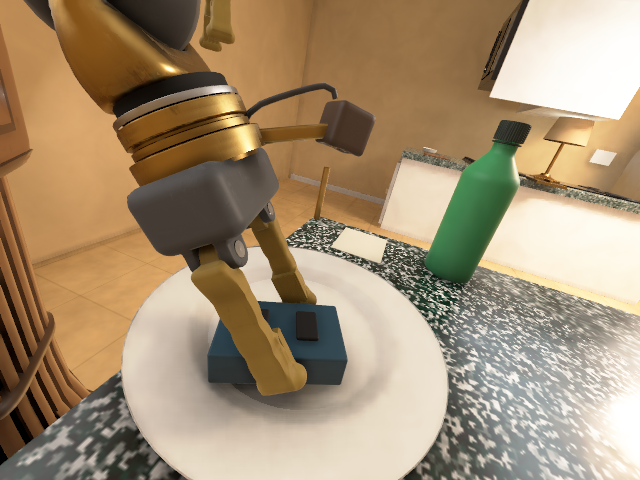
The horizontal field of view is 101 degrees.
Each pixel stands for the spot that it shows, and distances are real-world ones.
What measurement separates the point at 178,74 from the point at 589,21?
350.5 cm

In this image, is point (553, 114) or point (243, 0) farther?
point (553, 114)

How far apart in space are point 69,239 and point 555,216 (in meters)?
4.018

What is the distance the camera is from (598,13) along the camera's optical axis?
213.4cm

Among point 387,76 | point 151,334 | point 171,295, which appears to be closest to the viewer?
point 151,334

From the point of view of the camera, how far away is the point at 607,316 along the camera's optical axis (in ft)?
1.282

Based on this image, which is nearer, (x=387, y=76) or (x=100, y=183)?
(x=100, y=183)

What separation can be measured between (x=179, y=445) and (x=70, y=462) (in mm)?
56

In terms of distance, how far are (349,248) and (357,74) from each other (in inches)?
158.64

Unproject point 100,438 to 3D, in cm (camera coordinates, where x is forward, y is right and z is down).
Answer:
(14.8, -12.3, 11.1)

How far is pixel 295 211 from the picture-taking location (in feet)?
10.391

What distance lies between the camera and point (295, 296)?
8.65 inches

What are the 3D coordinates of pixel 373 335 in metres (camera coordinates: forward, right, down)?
(0.254, 0.051, 0.092)

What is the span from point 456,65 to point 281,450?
4.262 m

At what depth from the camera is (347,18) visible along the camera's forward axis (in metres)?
3.494

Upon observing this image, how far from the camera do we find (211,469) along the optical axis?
0.132 m

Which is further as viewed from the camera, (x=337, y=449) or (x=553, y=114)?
(x=553, y=114)

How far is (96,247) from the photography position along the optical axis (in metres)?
1.800

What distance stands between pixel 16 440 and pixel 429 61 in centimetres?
436.9

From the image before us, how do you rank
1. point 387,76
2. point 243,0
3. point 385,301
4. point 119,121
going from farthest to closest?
point 387,76
point 243,0
point 385,301
point 119,121

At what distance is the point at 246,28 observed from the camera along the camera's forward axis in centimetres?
255.2

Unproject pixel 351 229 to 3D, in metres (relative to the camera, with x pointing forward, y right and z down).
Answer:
(0.496, 0.059, -0.020)

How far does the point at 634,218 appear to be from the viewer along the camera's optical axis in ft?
7.910
